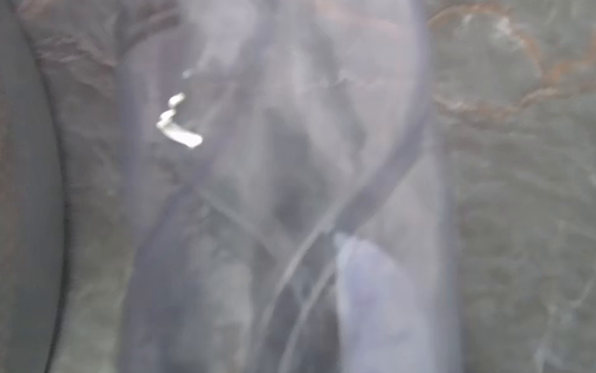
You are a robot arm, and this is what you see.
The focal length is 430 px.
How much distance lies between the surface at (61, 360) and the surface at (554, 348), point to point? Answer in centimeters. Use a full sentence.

The surface at (61, 360) and the surface at (554, 348) sit about 11.8 centimeters from each other.

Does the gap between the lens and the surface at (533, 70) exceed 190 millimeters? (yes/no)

no

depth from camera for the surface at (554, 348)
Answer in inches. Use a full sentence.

The surface at (554, 348) is at a depth of 3.9 inches.

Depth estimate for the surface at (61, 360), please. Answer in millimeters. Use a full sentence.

The depth of the surface at (61, 360) is 108 millimeters.

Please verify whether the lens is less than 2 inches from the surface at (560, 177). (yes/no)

no

